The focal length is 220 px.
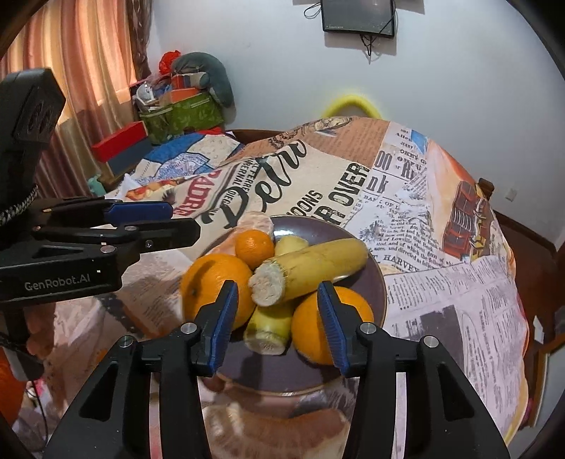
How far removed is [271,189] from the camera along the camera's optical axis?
1.182 ft

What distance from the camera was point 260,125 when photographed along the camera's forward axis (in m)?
1.49

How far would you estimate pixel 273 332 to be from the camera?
153 mm

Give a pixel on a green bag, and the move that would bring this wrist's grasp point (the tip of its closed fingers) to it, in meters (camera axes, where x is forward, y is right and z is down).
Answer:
[180,113], offset (1.066, -0.635, -0.841)

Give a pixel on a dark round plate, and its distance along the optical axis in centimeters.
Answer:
[374,279], 19.3 centimeters

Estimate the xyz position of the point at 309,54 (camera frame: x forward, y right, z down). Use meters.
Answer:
(0.975, 0.199, -1.078)

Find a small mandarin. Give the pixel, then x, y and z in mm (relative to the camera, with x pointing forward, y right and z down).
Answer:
(254, 248), at (188, -18, 12)

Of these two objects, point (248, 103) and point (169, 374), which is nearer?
point (169, 374)

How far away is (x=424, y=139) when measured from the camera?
1.393 ft

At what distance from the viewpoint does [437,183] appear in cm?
33.8

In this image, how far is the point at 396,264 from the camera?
0.22 metres

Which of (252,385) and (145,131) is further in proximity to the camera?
(145,131)

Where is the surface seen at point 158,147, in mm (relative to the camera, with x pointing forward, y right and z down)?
(834, -532, -394)

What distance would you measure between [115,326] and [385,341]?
0.808ft

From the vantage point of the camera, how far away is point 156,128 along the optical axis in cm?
131.1

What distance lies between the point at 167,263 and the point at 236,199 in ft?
0.49

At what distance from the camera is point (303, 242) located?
0.21 meters

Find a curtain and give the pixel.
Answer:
(71,71)

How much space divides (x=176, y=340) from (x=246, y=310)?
0.09 m

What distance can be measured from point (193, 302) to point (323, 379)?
11.7 cm
